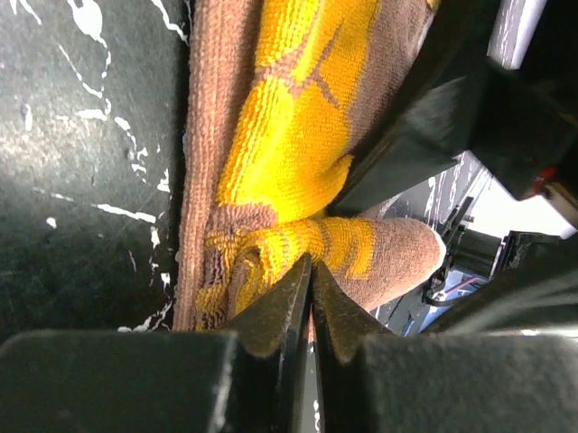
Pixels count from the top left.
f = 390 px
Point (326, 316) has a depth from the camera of 9 cm.
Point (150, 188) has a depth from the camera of 10 cm.
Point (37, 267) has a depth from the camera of 9 cm.
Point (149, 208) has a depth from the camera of 11 cm.
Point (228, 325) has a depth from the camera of 9 cm.
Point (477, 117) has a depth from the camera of 17 cm.
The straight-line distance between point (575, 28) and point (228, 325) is 14 cm.
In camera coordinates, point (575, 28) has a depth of 12 cm.
